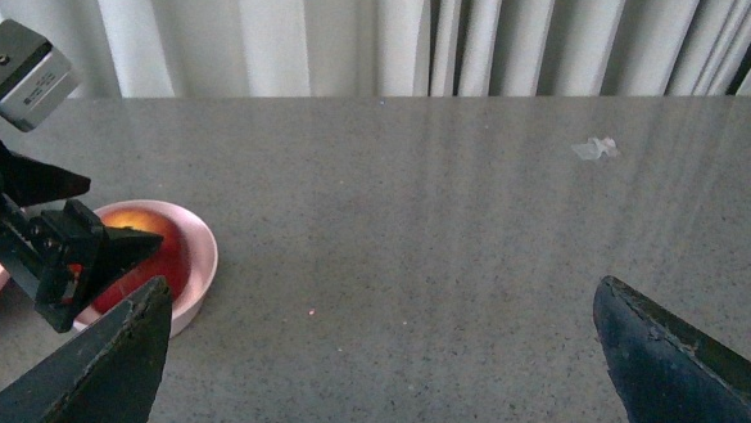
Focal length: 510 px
Operator: If the gripper were to line up with the apple, would it shift left or right?
Robot: left
Operator: Determine whether the plate at (199, 237) is positioned to the right of the gripper in the frame. (Y/N)
Robot: N
Operator: How far to go forward till I'm level with the apple (centimetres)?
Robot: 22.1
Operator: From where this photo was taken, how far away is the plate at (199, 237) (centimetres)?
Robot: 41.0
